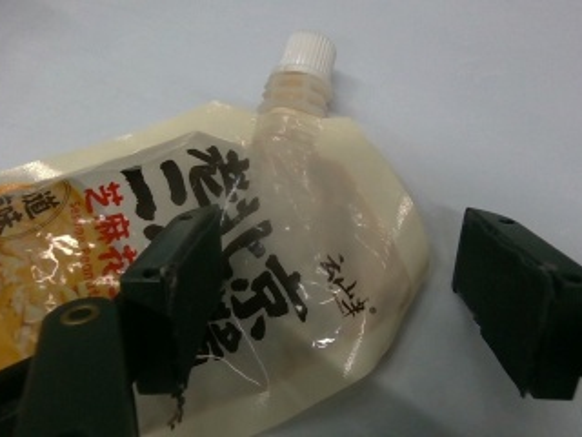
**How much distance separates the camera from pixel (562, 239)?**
0.107 m

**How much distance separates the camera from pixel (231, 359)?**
0.086 m

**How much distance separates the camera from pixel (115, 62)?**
0.149 m

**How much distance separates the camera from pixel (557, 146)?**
0.121 m

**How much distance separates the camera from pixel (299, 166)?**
0.108 m

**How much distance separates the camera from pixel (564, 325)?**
0.061 m

